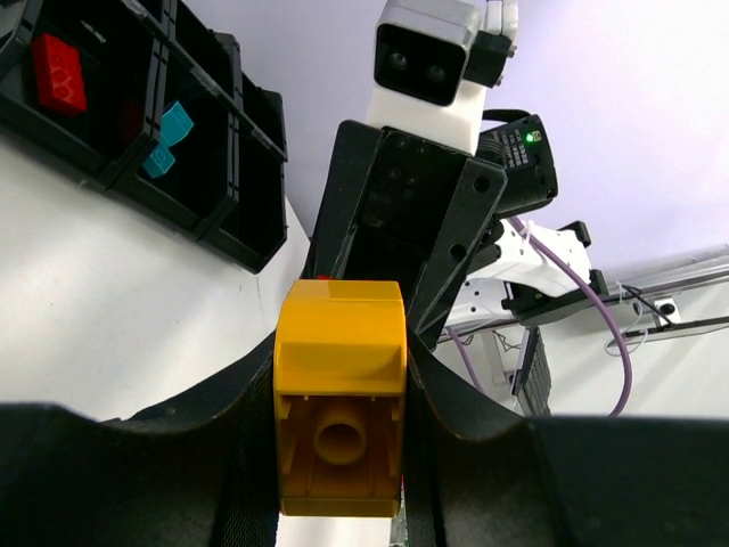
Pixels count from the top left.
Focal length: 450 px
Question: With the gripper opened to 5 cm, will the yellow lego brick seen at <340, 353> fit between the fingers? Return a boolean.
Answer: true

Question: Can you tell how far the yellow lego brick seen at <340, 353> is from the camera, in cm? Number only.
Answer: 10.3

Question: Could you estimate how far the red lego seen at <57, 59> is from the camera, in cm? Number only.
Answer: 40.4

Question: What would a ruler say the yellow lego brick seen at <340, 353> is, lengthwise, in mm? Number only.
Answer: 60

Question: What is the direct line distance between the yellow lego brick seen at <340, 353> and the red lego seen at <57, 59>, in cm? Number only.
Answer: 46.1

